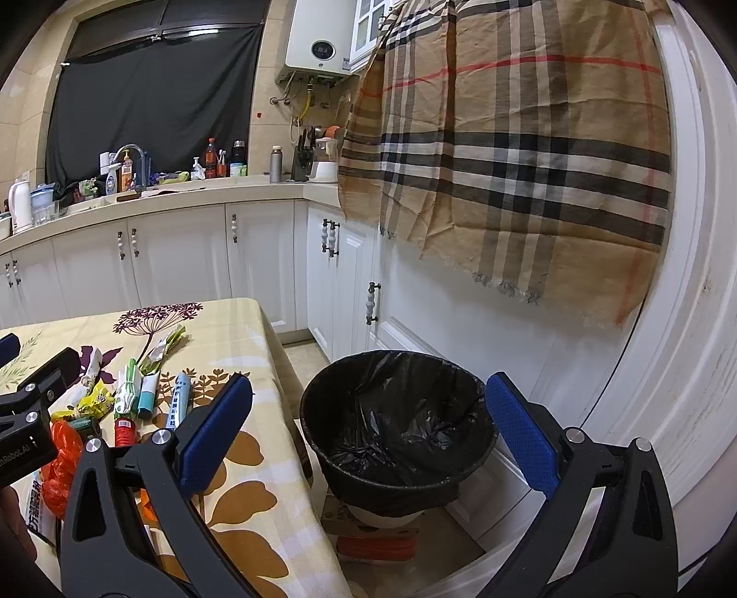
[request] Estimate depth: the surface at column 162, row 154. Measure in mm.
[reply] 1154 millimetres
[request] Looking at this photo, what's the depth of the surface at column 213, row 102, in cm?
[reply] 118.3 centimetres
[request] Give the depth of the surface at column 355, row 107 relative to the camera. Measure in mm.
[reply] 524 millimetres
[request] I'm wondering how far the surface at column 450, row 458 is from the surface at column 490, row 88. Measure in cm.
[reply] 53.6 centimetres
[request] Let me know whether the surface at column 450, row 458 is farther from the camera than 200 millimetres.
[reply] yep
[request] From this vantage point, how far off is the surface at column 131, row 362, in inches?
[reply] 9.1 inches
